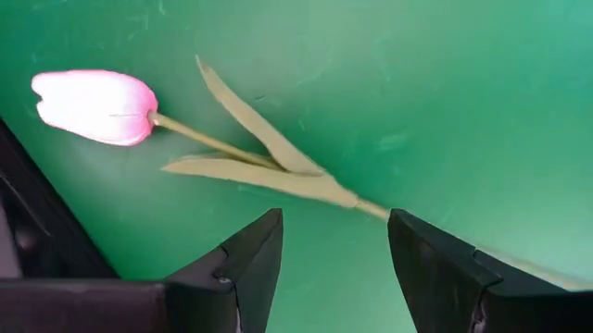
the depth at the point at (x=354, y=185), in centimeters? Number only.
17.6
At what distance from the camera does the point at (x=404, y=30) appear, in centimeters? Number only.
16.0
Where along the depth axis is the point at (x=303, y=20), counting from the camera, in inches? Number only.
6.2
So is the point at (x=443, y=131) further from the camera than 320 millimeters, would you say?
no
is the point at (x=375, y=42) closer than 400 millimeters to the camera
yes
